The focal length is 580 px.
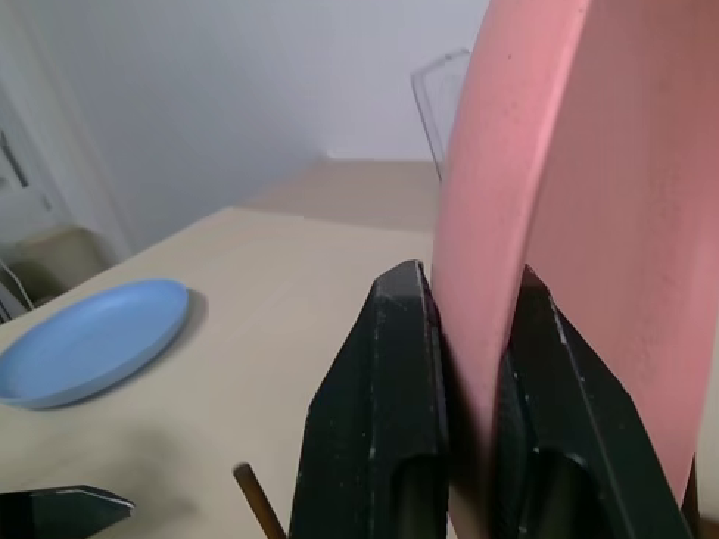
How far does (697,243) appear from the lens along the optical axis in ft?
0.620

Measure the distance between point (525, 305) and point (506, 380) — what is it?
0.035ft

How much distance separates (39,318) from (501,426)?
2.662 ft

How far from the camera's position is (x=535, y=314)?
0.224 feet

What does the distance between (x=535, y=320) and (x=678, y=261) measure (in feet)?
0.486

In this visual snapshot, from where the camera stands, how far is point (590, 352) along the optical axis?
0.214 ft

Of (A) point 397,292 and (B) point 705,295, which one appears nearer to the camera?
(A) point 397,292

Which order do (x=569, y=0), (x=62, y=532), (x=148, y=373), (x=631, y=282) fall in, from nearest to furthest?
(x=569, y=0) < (x=631, y=282) < (x=62, y=532) < (x=148, y=373)

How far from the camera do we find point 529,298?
2.78 inches

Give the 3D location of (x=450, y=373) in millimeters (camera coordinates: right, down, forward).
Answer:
(11, 12, 68)

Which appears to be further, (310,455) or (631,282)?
(631,282)

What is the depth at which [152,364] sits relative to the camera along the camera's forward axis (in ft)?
1.880

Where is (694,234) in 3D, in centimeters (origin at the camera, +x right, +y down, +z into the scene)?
(11.2, -1.1, 18.8)

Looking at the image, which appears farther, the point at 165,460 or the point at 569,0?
the point at 165,460

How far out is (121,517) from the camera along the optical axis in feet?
1.085

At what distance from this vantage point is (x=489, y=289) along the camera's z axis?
2.50 inches

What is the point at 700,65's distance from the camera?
0.165m

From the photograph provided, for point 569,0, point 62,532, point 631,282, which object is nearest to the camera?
point 569,0

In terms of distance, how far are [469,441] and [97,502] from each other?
31.7cm

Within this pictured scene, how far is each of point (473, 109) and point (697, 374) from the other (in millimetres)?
170

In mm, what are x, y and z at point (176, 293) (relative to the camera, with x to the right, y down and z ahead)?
(-202, 26, 658)

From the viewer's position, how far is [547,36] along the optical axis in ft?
0.198

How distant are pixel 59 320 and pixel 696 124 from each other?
2.279 ft
